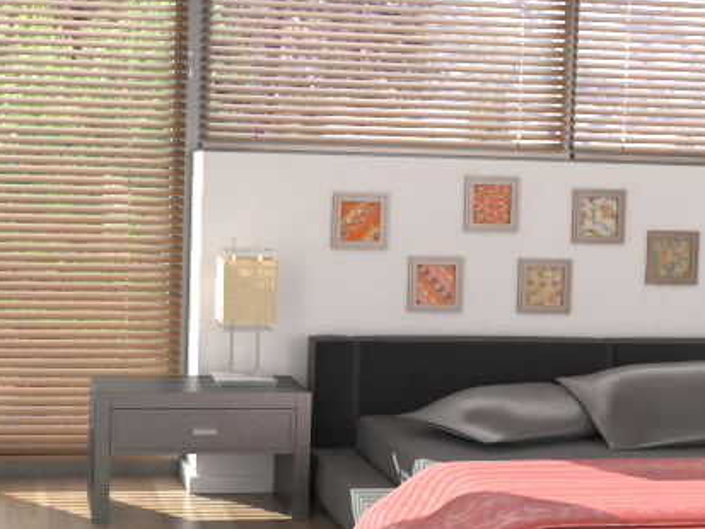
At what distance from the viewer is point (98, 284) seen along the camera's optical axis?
548 cm

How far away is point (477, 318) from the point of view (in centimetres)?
550

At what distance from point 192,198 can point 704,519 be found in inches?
99.7

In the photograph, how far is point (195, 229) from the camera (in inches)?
213

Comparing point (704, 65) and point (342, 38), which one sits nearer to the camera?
point (342, 38)

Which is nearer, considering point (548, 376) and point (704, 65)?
point (548, 376)

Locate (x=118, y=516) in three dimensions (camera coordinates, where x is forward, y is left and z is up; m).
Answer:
(4.92, 0.76, -0.82)

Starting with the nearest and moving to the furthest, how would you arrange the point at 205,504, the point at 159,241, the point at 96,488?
the point at 96,488 < the point at 205,504 < the point at 159,241

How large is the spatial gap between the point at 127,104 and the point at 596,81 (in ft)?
5.90

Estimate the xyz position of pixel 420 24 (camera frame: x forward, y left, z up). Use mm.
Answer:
(5728, -256, 905)

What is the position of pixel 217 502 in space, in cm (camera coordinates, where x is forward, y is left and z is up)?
(517, 46, -82)

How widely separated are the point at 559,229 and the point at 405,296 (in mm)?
620

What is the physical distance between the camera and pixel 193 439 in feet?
15.9

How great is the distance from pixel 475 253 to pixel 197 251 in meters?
1.00

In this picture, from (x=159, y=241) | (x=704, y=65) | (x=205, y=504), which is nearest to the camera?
(x=205, y=504)

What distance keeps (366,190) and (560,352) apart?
89 centimetres

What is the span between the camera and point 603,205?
5.57m

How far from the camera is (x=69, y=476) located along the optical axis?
5.51 meters

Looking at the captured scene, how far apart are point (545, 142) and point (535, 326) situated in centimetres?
77

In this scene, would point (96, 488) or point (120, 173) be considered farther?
point (120, 173)

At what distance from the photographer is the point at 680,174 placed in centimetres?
563

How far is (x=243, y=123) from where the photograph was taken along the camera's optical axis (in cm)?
556

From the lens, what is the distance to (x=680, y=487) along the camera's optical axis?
12.8ft
